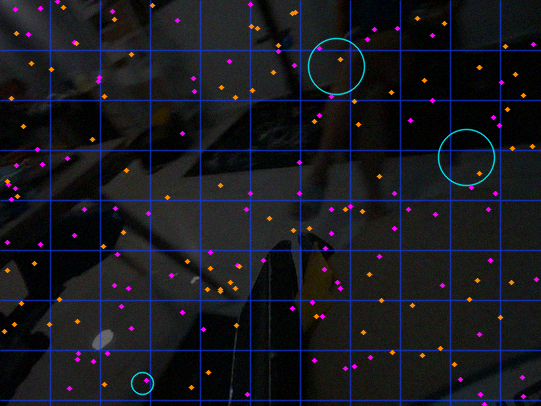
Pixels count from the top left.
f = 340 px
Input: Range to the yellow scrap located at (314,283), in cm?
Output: About 7.2 cm.
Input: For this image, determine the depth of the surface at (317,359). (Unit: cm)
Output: About 6.2 cm.
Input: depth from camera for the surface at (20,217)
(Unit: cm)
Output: About 81.0 cm.
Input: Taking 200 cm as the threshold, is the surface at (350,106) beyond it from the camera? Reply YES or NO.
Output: NO.
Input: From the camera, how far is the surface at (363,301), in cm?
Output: About 6.2 cm.
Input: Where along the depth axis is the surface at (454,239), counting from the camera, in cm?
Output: About 6.1 cm.
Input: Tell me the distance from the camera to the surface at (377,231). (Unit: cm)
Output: About 7.4 cm.
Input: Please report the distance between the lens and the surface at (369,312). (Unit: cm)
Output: About 6.1 cm.
